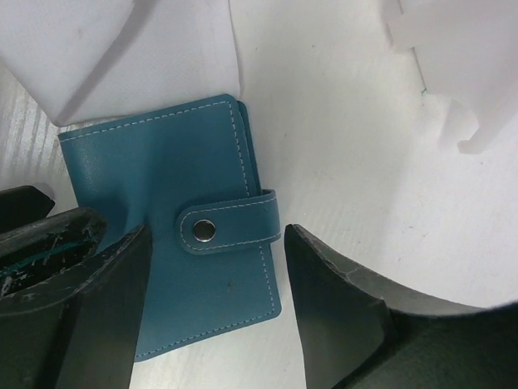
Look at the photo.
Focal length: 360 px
[request] In the frame, is the white cloth at (113,52) left or right of the gripper jaws?
[reply] left
[request] Quick check: is the wallet within 0.4 inches of the gripper's aim line? Answer yes or no.
[reply] no
[request] Will the fingertips stop short of the white cloth at (113,52) if the gripper is pushed forward 3 inches? Answer yes or no.
[reply] no
[request] Answer down or up: on screen, which way is the white cloth at (113,52) from the wallet?
[reply] up
